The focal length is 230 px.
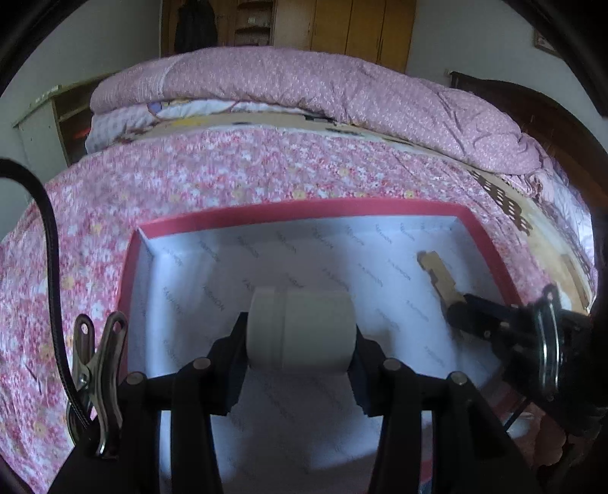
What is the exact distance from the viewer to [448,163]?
15.72 inches

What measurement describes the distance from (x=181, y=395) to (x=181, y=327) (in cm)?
7.1

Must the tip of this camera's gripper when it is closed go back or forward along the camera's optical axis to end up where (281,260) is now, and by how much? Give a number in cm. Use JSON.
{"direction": "forward", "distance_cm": 2.4}

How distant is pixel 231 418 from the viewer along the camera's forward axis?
0.324 feet

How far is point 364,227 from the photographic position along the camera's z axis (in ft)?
0.56

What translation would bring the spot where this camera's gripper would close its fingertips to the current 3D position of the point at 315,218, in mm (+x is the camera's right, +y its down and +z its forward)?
(15, -63, 26)

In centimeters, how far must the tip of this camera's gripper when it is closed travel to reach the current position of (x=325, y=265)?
4.6

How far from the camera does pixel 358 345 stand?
91 mm

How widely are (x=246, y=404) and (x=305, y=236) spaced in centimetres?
11.5

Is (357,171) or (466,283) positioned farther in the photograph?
(357,171)

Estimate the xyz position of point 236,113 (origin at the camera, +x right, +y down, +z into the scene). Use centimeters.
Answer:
(-14.7, -37.5, 50.0)

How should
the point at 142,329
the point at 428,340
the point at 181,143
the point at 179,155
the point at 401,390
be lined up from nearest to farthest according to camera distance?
the point at 401,390 → the point at 142,329 → the point at 428,340 → the point at 179,155 → the point at 181,143

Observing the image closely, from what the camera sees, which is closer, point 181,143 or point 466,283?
point 466,283

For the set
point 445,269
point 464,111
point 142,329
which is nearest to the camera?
point 142,329

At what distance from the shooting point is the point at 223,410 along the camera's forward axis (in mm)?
64

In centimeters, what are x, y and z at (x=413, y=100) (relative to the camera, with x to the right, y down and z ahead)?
(33.7, -45.1, 48.1)

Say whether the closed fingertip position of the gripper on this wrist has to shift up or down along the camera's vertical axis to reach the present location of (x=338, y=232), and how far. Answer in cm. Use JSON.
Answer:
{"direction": "up", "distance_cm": 5.5}

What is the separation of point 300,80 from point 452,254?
0.54 m

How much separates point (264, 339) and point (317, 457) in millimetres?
78

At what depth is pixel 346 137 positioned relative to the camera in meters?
0.39

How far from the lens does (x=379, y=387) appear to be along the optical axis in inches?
2.73

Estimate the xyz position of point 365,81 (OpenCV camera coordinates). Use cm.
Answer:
(20.1, -50.2, 48.9)

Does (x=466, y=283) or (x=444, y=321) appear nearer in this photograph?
(x=444, y=321)

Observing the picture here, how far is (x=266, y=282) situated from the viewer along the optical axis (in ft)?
0.47

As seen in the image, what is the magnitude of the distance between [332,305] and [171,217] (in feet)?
0.35

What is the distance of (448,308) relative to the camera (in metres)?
0.14

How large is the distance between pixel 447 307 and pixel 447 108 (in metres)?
0.68
